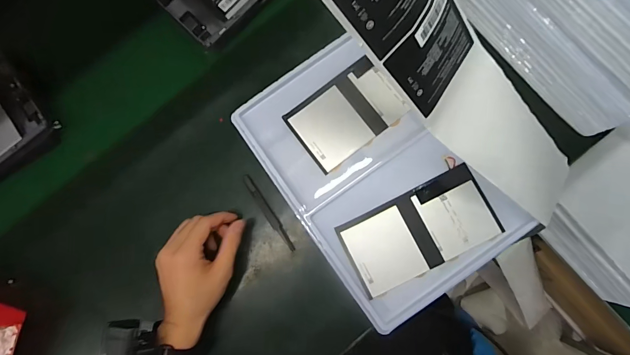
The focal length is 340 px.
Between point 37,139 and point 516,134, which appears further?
point 37,139

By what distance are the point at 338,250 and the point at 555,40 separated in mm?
334

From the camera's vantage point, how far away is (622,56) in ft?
1.067

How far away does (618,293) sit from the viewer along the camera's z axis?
0.545 metres

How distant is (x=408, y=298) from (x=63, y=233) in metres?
0.458

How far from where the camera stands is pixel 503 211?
399mm

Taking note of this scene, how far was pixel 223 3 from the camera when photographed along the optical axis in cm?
45.9

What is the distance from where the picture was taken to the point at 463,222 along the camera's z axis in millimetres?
404

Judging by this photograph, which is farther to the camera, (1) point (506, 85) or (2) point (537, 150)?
(2) point (537, 150)

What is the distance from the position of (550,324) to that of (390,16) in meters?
1.170

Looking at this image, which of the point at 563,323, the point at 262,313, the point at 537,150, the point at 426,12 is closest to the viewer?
the point at 426,12

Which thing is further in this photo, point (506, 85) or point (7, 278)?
point (7, 278)

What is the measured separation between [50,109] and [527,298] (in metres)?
0.994

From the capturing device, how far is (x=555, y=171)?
406mm

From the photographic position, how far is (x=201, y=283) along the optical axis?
379mm

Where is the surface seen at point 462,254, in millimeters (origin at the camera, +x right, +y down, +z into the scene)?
(172, 90, 402)

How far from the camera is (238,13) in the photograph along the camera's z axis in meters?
0.458

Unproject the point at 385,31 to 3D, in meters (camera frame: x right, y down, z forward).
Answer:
(0.049, -0.101, 0.240)

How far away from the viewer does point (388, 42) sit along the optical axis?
248mm

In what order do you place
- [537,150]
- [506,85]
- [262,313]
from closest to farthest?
[506,85] → [537,150] → [262,313]

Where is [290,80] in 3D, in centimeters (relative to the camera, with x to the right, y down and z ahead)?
(-3.1, -12.2, 43.3)

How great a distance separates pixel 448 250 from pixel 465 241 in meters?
0.024

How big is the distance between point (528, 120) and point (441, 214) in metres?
0.136
